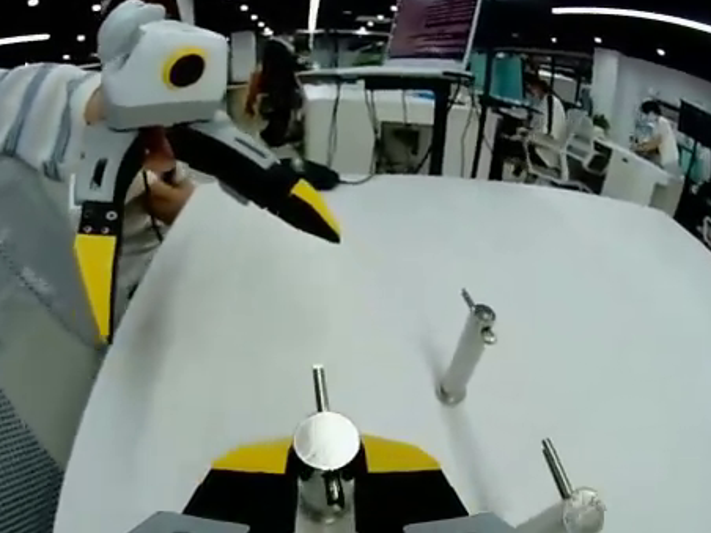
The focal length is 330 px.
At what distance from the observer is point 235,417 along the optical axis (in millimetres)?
158

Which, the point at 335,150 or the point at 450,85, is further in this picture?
the point at 335,150

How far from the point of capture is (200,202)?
399 millimetres

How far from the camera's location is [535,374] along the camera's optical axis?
195 mm

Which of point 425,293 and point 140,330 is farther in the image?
point 425,293

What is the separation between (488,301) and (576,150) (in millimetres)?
3658

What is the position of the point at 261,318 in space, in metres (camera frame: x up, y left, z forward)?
(-0.036, 0.065, 0.226)

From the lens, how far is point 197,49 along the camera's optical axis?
14.0 centimetres

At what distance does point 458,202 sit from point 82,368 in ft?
1.507

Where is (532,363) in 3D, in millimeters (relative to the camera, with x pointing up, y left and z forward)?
(-65, -126, 203)

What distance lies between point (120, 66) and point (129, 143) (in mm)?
48

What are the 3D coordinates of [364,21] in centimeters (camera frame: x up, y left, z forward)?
(388.4, -25.6, 422.4)

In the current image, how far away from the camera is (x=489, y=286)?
277 mm

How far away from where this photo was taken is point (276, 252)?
11.83 inches

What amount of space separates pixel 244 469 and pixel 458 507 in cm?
5.8

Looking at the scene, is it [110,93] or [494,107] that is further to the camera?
[494,107]

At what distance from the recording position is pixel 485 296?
10.44 inches

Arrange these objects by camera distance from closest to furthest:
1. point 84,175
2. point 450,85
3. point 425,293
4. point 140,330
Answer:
point 84,175 < point 140,330 < point 425,293 < point 450,85

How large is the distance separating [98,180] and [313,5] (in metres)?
5.705

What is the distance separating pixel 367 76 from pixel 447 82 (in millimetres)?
168

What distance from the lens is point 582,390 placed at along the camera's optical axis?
0.182 meters

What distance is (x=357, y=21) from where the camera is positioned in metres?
4.228

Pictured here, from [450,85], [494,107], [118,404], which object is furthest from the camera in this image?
[494,107]
